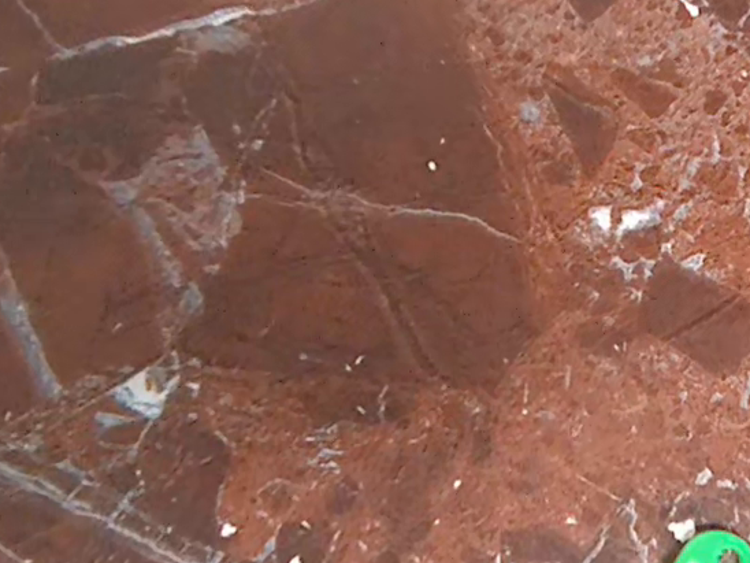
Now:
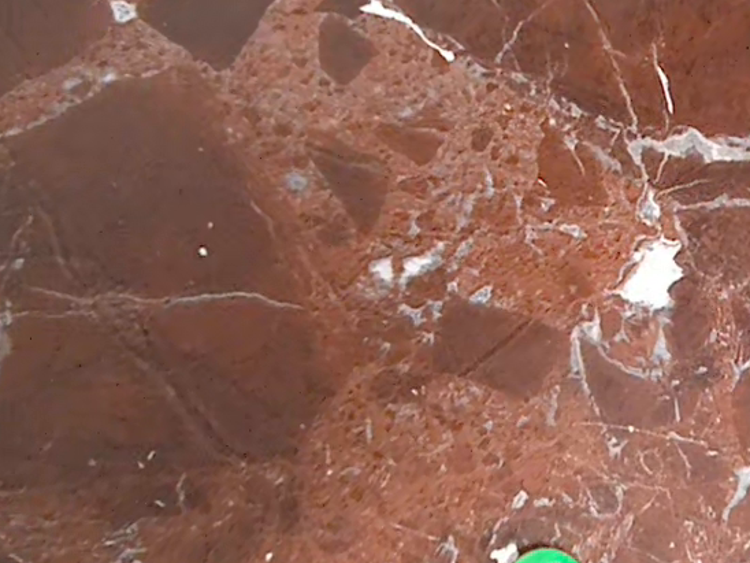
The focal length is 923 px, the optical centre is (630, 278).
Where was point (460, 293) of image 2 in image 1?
[673, 256]
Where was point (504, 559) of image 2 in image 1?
[681, 533]
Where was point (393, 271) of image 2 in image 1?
[611, 221]
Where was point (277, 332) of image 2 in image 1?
[492, 260]
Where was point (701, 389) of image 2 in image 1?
out of view
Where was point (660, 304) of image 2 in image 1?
out of view
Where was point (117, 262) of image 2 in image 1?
[349, 160]
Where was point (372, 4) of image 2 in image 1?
out of view
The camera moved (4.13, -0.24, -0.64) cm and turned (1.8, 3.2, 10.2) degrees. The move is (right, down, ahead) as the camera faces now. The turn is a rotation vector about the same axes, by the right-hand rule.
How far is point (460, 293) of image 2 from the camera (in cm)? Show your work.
Match in image 1: (673, 256)
Lens distortion: small
With the camera's turn undone = (673, 256) rotated by (-1.8, -3.2, -10.2) degrees = (620, 282)
Parallax in x = 620 - 460 = 160 px
Pixels from centre = 620 - 630 = -10 px
Depth = (focal length · move right - pixels from centre · move ahead) / parallax = (923 · 4.13 - (-10) · (-0.64)) / 160 = (3811.99 - 6.4) / 160 = 3805.59 / 160 = 23.8 cm
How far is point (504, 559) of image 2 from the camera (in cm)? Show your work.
Match in image 1: (681, 533)
Lens distortion: small, but non-square pixels can throw off triangulation
Depth ≈ 22.6 cm
